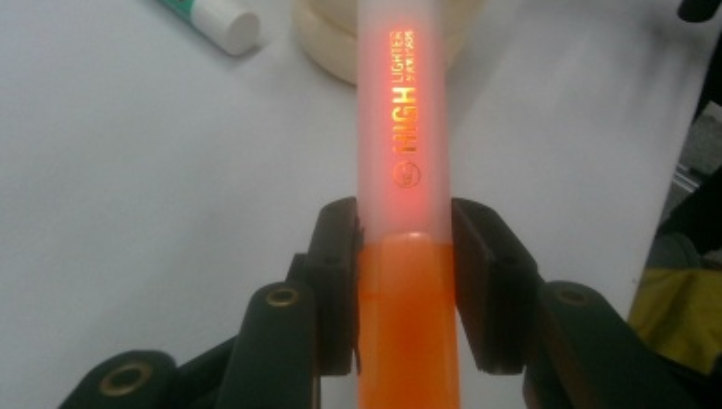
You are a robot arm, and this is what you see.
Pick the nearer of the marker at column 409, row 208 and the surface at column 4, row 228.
marker at column 409, row 208
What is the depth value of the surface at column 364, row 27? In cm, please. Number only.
9.8
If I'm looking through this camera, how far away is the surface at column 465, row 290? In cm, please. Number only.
8.3
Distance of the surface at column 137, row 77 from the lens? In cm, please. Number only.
20.7
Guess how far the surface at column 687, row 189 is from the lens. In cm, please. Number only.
105.7
